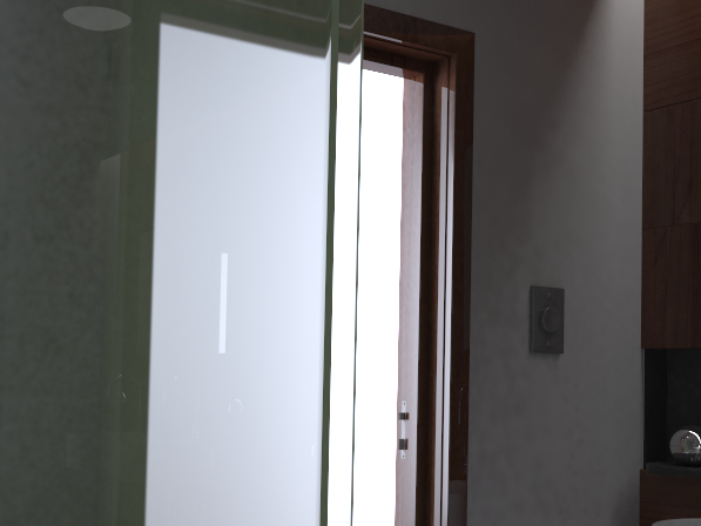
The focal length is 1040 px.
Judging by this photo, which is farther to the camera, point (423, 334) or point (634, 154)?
point (634, 154)

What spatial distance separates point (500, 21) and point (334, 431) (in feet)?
5.09

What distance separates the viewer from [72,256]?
1116 millimetres

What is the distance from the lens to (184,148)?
3.96 ft

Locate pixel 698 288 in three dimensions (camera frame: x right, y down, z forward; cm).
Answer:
(87, 7, 267)

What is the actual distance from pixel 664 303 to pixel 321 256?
168 cm

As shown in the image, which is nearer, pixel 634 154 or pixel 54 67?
pixel 54 67

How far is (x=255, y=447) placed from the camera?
1.23 meters

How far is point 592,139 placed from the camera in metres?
2.74

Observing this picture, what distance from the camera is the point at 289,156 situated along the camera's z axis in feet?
4.24

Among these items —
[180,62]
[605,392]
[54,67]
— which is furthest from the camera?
[605,392]

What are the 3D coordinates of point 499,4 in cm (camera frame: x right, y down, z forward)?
(36, -62, 258)

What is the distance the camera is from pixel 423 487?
2427mm

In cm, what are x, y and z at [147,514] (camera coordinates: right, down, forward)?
(-23, 28, 114)

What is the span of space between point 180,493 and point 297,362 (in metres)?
0.22

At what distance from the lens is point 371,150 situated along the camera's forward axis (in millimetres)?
4334

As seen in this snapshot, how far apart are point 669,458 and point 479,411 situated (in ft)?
2.29

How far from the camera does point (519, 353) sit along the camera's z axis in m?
2.54

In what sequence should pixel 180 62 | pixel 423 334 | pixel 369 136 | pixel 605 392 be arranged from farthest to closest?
pixel 369 136 → pixel 605 392 → pixel 423 334 → pixel 180 62

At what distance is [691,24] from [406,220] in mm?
927

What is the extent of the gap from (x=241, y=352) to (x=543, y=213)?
5.03ft

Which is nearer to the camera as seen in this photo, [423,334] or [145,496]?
[145,496]

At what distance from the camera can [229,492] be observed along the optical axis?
121 centimetres
